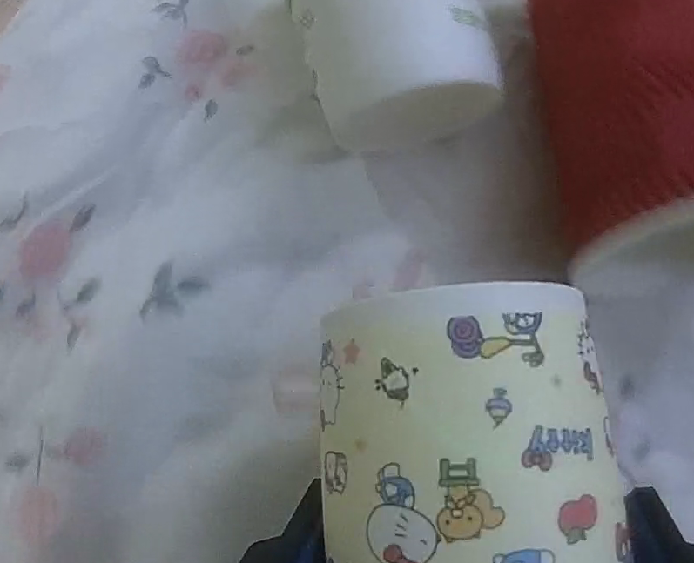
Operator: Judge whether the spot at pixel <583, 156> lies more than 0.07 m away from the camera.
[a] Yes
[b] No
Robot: a
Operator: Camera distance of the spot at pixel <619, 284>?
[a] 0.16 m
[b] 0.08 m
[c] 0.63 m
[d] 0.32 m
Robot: a
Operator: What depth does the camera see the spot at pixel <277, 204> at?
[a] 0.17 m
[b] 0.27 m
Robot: a
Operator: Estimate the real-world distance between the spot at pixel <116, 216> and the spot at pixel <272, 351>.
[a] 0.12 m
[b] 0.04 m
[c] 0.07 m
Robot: c
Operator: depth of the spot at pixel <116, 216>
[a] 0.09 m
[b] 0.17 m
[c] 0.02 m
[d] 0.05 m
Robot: b
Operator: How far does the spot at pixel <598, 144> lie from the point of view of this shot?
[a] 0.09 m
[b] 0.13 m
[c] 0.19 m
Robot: b
